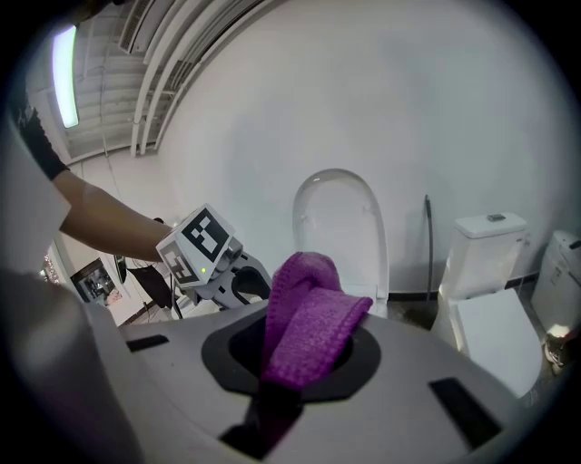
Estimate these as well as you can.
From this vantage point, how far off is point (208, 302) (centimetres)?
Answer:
approximately 92.2 cm
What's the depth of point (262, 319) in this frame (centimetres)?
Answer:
approximately 7.4 cm
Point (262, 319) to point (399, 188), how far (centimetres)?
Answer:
approximately 84.5 cm
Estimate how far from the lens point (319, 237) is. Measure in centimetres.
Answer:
approximately 60.9 cm
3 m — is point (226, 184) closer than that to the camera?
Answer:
yes
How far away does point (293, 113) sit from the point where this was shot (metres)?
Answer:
approximately 0.689 m
